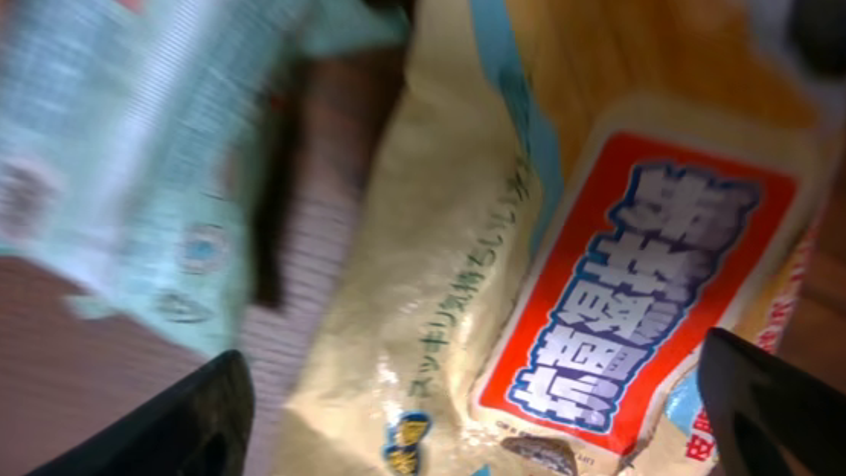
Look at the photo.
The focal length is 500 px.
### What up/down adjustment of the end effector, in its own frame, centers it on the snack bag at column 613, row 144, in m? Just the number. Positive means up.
0.044

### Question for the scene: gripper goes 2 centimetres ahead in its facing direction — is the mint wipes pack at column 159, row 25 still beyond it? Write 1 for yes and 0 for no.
1

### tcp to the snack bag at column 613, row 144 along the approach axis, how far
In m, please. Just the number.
0.014

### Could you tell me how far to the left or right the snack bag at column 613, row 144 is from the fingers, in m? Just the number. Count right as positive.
0.027

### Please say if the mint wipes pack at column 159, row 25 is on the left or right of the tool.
left

